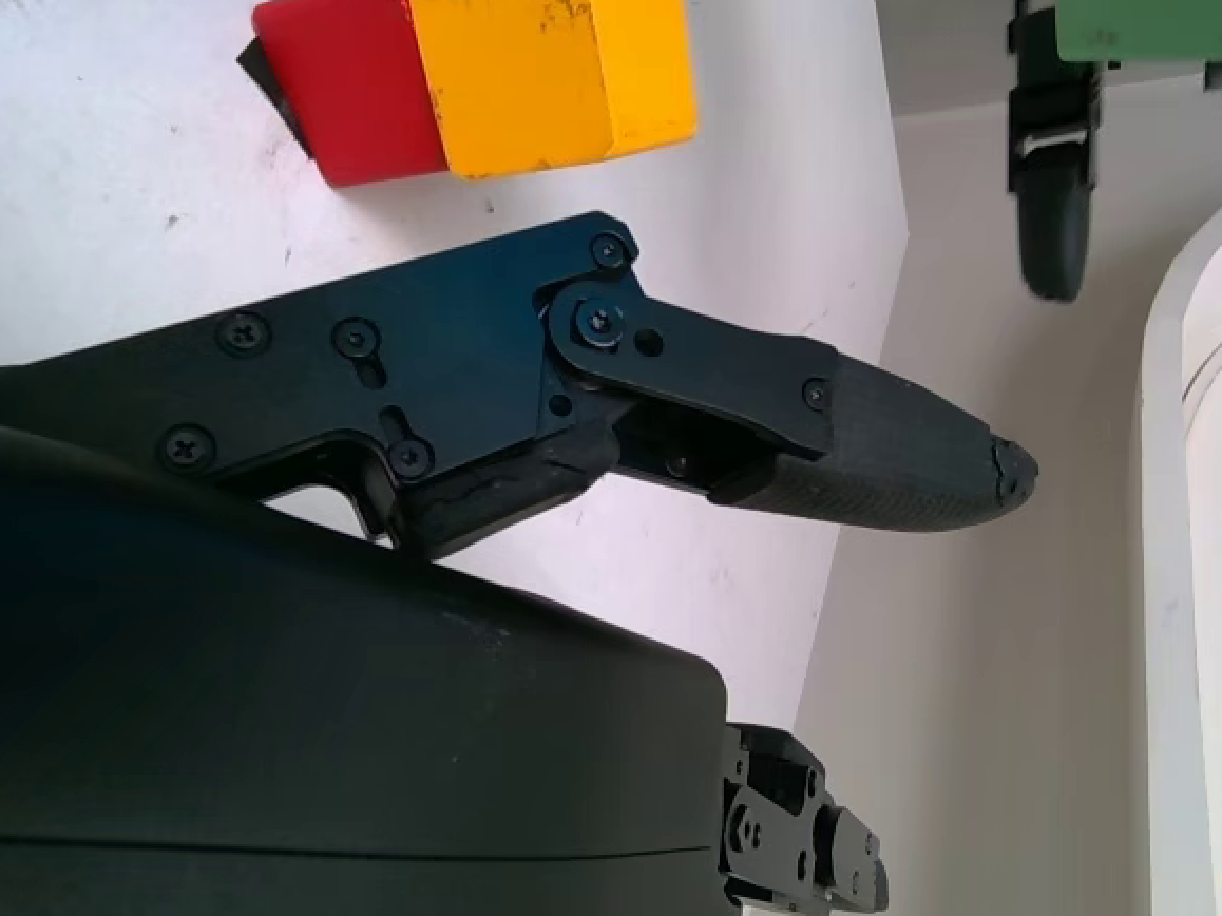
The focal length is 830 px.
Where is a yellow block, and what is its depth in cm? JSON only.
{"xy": [556, 51], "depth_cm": 18.1}
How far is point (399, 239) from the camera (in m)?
0.267
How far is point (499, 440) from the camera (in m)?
0.083
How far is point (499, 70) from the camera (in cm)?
18.9
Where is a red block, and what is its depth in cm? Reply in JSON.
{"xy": [338, 41], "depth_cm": 20.5}
